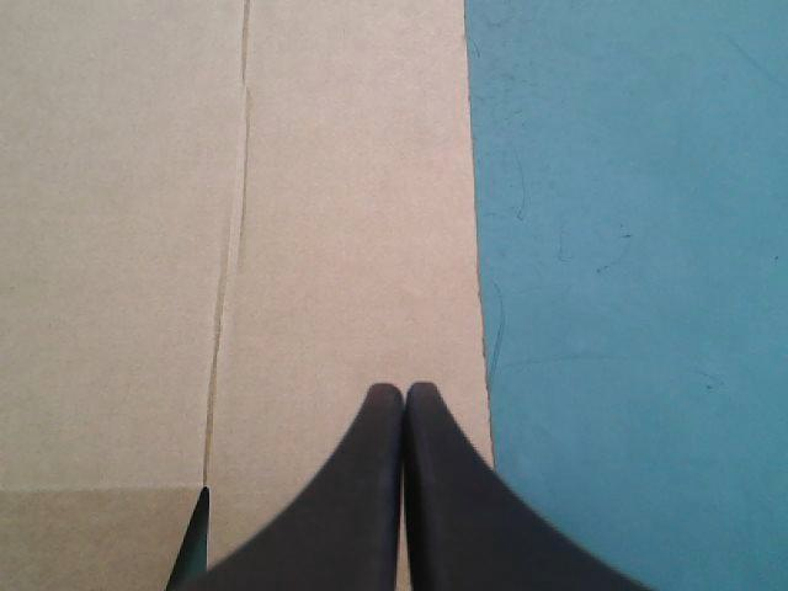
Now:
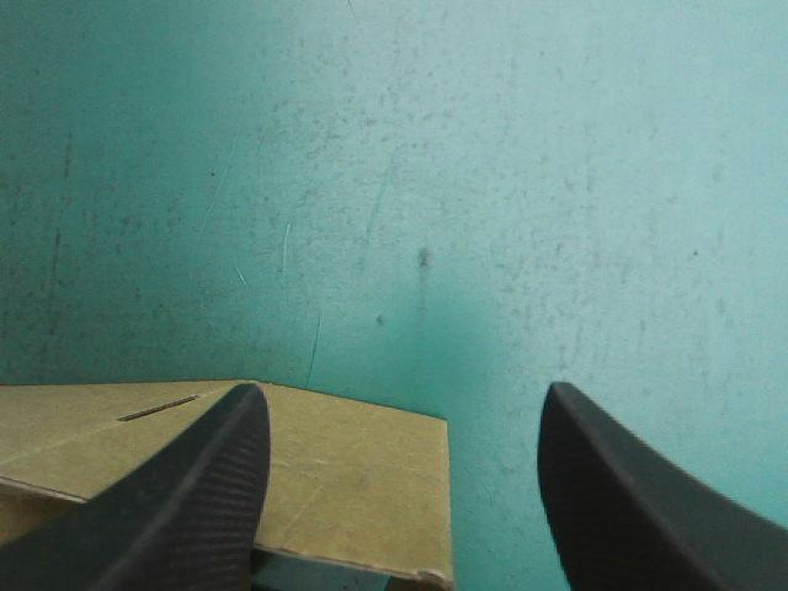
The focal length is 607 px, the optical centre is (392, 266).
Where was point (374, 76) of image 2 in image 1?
out of view
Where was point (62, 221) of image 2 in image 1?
out of view
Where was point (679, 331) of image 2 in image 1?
out of view
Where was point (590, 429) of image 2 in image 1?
on the gripper
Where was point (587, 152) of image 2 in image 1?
out of view
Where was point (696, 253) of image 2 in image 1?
out of view
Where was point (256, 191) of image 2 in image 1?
out of view
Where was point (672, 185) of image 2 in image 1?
out of view
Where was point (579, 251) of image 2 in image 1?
out of view
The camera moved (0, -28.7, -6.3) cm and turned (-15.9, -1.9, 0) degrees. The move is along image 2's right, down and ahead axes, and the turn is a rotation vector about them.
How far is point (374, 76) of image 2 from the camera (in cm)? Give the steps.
Match in image 1: out of view, so can't triangulate
Depth ≈ 31.8 cm
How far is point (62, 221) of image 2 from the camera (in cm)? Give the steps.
Match in image 1: out of view, so can't triangulate
Depth ≈ 32.5 cm
